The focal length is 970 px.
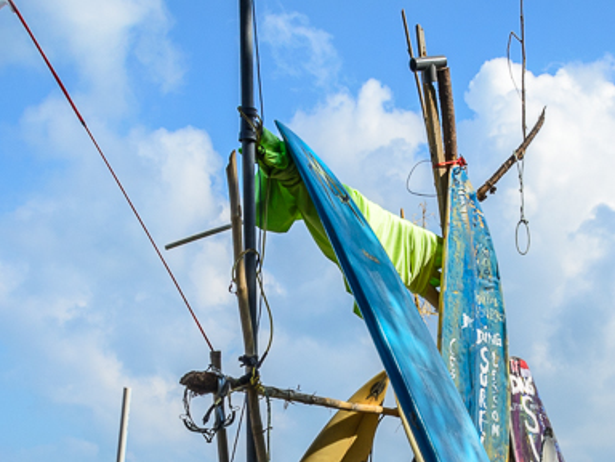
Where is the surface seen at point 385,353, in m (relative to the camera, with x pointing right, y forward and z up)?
(0.33, 4.08, -0.52)

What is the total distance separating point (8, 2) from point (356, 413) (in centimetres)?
321

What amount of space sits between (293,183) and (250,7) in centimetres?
98

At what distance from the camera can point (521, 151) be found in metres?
7.34

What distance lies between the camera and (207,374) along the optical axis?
526 centimetres

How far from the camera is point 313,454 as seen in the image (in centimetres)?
666

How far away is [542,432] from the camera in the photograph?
255 inches

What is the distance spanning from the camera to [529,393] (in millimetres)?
6614

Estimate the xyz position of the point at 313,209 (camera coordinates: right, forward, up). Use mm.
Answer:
(49, 5852, 118)

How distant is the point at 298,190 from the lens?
5.79m

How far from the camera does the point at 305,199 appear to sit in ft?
19.1

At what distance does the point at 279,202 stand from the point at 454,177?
1.56m

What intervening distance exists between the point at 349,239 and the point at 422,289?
7.02ft

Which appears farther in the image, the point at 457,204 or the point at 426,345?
the point at 457,204

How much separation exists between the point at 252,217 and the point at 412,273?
1.86 meters

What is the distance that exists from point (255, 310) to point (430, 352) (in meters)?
0.93

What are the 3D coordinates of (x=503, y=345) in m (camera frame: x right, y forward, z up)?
(1.34, 6.50, -0.78)

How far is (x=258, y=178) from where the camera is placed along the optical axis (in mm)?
5859

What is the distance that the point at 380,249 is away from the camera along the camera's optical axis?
5.42m
